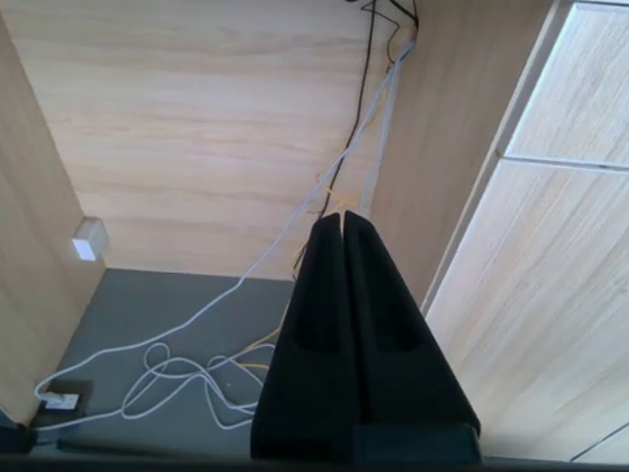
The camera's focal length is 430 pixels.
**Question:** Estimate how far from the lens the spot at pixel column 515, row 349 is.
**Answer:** 615 millimeters.

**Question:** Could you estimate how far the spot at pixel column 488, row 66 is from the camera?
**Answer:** 440 millimeters.

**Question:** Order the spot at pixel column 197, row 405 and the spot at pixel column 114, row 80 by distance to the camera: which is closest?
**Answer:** The spot at pixel column 114, row 80.

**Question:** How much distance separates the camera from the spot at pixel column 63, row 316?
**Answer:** 1077 millimeters.

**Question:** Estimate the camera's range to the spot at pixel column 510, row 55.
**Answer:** 392 millimeters.

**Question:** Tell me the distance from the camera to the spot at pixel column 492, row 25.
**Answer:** 438 millimeters.

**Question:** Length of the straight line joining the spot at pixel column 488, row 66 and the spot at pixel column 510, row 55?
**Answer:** 48 millimeters.

